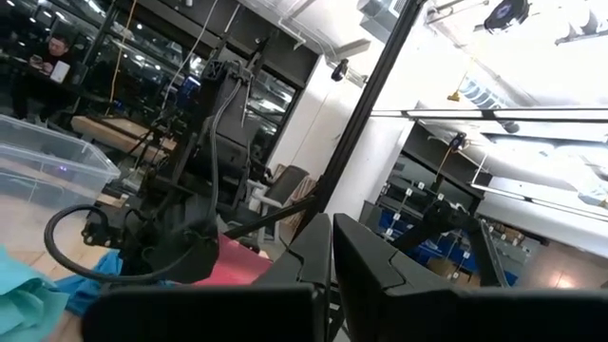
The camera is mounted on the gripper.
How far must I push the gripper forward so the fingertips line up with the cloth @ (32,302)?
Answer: About 15.4 centimetres, forward only.
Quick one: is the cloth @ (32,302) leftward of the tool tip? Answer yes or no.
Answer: yes
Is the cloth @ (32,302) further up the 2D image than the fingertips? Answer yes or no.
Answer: No.
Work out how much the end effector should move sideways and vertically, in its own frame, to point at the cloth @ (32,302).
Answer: The gripper should go 29.4 centimetres left and 17.7 centimetres down.
